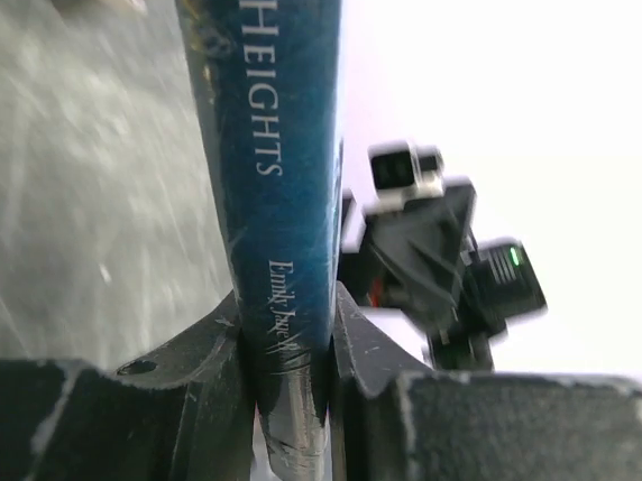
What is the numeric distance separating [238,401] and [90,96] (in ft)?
1.222

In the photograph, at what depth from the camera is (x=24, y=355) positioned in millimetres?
259

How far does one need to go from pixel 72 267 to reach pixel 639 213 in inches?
30.59

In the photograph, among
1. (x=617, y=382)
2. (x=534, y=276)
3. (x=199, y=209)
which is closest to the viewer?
(x=617, y=382)

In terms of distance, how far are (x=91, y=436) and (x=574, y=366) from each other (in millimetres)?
831

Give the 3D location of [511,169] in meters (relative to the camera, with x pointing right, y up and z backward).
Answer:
(0.309, 0.115, -0.715)

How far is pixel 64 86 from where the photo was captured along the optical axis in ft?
1.150

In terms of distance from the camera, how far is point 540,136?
2.306ft

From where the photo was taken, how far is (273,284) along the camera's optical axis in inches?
3.37

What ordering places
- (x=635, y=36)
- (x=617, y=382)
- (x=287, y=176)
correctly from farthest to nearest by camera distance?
(x=635, y=36)
(x=287, y=176)
(x=617, y=382)

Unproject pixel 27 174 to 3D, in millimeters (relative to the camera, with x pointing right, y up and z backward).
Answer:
(-201, 45, -294)

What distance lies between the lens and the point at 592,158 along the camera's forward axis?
0.693 meters

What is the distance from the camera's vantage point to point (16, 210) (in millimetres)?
279

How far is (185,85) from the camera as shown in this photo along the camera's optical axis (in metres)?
0.559

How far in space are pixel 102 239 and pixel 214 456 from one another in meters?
0.316

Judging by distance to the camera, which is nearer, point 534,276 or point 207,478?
point 207,478

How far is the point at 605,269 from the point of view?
704mm

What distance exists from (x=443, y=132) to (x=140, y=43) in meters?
0.474

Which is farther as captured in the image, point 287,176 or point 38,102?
point 38,102

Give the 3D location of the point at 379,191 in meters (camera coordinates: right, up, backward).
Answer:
(0.054, 0.046, -0.407)

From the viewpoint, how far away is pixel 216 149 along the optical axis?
6.8 cm

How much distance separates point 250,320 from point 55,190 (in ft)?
0.944

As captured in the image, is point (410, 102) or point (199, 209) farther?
point (410, 102)
